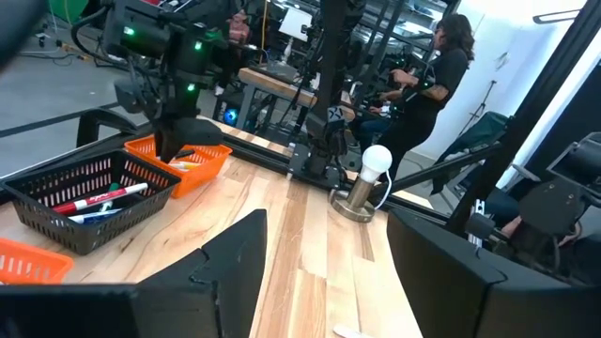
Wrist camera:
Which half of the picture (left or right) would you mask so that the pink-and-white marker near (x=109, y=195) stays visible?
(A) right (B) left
(A) right
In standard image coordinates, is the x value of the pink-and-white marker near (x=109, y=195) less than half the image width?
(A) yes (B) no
(A) yes
